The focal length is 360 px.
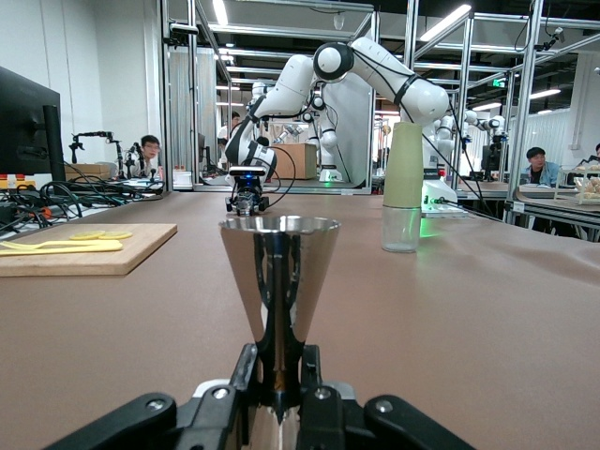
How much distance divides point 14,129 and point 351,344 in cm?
126.7

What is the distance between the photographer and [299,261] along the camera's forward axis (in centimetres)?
12.2

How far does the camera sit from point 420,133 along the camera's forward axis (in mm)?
642

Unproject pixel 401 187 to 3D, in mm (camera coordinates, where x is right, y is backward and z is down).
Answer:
(175, -645, -75)

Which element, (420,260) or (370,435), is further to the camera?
(420,260)

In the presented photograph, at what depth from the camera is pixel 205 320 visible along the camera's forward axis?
364 millimetres

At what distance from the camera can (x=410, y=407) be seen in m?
0.110

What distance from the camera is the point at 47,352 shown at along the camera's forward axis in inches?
11.65

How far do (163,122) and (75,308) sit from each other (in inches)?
59.75

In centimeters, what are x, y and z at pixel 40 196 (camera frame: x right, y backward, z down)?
(-75.5, -103.5, -9.4)

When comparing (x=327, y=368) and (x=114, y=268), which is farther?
(x=114, y=268)

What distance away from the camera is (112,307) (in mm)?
388

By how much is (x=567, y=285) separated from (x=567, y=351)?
0.225m

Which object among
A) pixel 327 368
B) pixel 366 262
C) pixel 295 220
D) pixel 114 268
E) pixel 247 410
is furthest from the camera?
pixel 366 262

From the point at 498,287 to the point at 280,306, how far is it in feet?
1.486

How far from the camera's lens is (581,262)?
0.618m

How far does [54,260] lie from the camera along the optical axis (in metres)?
0.502
